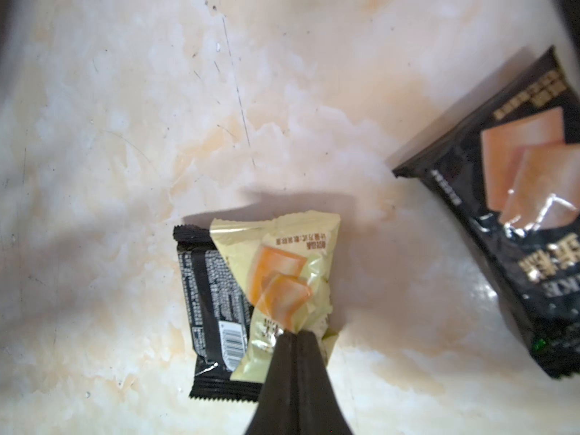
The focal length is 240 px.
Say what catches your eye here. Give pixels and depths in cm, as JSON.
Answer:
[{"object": "yellow-green cookie packet", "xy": [282, 270], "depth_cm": 9.5}]

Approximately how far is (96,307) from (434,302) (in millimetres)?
226

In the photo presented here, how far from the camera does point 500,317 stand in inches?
3.63

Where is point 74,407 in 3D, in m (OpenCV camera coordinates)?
(-0.187, 0.154, 0.215)

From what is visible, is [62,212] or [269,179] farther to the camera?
[62,212]

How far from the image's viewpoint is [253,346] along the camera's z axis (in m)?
0.105

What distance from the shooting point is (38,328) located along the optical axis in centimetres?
22.2

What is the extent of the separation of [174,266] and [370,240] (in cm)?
11.7

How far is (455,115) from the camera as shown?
9.0 centimetres

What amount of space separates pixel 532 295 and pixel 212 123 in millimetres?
146

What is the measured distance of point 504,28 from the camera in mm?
82

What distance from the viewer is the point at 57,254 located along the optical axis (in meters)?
0.196

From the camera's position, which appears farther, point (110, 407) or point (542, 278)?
point (110, 407)

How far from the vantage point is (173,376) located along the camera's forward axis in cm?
16.4

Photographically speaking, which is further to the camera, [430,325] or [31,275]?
[31,275]

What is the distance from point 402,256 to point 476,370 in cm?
5.1

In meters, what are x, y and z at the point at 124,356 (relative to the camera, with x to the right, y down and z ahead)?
(-0.122, 0.095, 0.181)

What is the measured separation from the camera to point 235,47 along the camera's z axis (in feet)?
0.391
